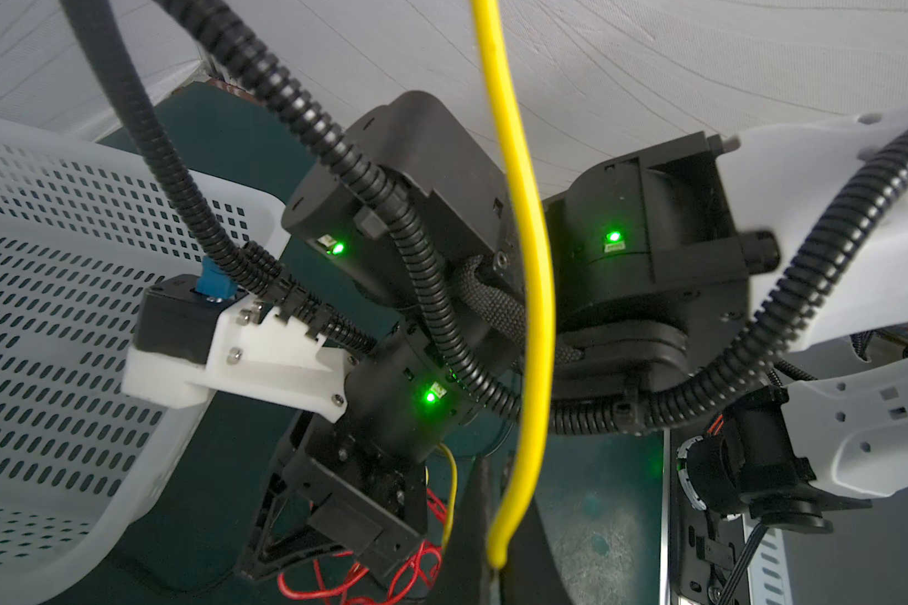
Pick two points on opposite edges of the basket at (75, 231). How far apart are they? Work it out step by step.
Real span ≈ 29.8 cm
Edges: (86, 143), (86, 573)
Span in the image = 573 - 143 = 430 px
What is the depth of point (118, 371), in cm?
31.2
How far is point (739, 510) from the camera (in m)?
0.321
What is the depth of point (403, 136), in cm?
11.3
